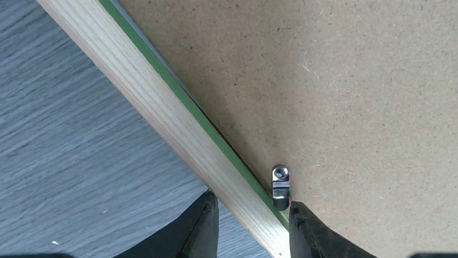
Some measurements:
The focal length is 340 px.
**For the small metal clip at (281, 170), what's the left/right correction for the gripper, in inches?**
0.5 to the right

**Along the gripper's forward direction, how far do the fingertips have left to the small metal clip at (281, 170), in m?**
0.009

